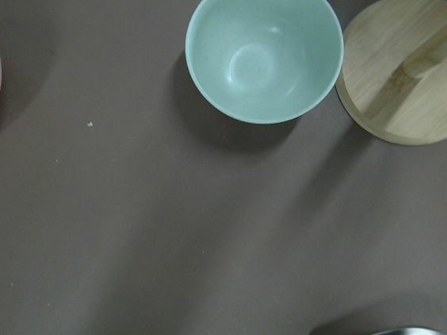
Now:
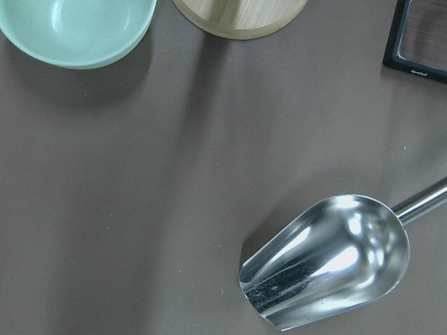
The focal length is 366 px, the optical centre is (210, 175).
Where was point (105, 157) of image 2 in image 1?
[218, 198]
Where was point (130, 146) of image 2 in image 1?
[244, 198]
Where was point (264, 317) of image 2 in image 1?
out of view
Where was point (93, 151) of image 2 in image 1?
[210, 189]
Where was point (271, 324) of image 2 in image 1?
out of view
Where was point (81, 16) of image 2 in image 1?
[249, 67]
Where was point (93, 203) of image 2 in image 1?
[192, 235]
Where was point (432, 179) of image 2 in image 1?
out of view
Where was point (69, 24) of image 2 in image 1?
[236, 70]
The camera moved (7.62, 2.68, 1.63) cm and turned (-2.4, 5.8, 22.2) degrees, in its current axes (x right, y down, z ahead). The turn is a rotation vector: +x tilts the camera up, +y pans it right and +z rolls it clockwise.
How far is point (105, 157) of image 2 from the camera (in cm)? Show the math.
Same point in image 1: (218, 198)
Lens distortion: small
Without the rotation = (218, 198) rotated by (2.4, -5.8, -22.2) degrees = (187, 185)
Disparity in x = 187 - 105 = 82 px
Pixels from centre = 187 - 210 = -23 px
Depth = (focal length * move right - pixels from centre * move ahead) / disparity = (366 * 7.62 - (-23) * 1.63) / 82 = (2788.92 - (-37.49)) / 82 = 2826.41 / 82 = 34.5 cm
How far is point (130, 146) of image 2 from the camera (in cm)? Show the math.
Same point in image 1: (244, 198)
Lens distortion: small
Without the rotation = (244, 198) rotated by (2.4, -5.8, -22.2) degrees = (211, 176)
Disparity in x = 211 - 130 = 81 px
Pixels from centre = 211 - 210 = 1 px
Depth = (focal length * move right - pixels from centre * move ahead) / disparity = (366 * 7.62 - 1 * 1.63) / 81 = (2788.92 - 1.63) / 81 = 2787.29 / 81 = 34.4 cm
